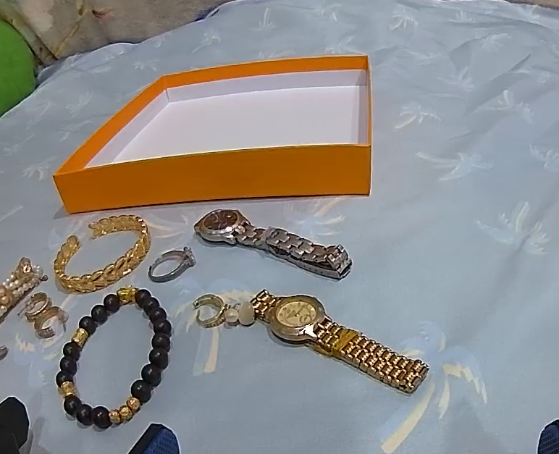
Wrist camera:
Operator: Is the gap between the camera and the pearl at [216, 313] smaller than 100 mm? Reply YES or NO.
Robot: NO
Operator: Find the distance between the gold wristwatch at [339, 337] and the camera. Tell me briefly.
Robot: The gold wristwatch at [339, 337] sits 168 mm from the camera.
Operator: Distance of the spot at pixel [515, 278] from the lens? Answer in a sentence.
Robot: The distance from the camera to the spot at pixel [515, 278] is 183 mm.
Operator: How much extra distance from the camera does the spot at pixel [122, 15] have compared with the spot at pixel [180, 184]? Answer in a sentence.
Robot: Relative to the spot at pixel [180, 184], the spot at pixel [122, 15] is further back by 390 mm.
Operator: What's the depth to the spot at pixel [73, 346]? Answer in a sentence.
Robot: The camera is separated from the spot at pixel [73, 346] by 183 mm.
Operator: Which is the closer of the two, the spot at pixel [192, 291] or the spot at pixel [544, 37]? Answer in a sentence.
Robot: Measured from the camera, the closer of the spot at pixel [192, 291] and the spot at pixel [544, 37] is the spot at pixel [192, 291].
Operator: How long would a straight line from the spot at pixel [122, 15] to the gold wristwatch at [339, 337] be? Answer in a sentence.
Robot: Between the spot at pixel [122, 15] and the gold wristwatch at [339, 337], the distance is 696 mm.
Operator: Kindly provide the distance between the spot at pixel [544, 37] and the pearl at [216, 313]. Answer in a sentence.
Robot: The Euclidean distance from the spot at pixel [544, 37] to the pearl at [216, 313] measures 533 mm.
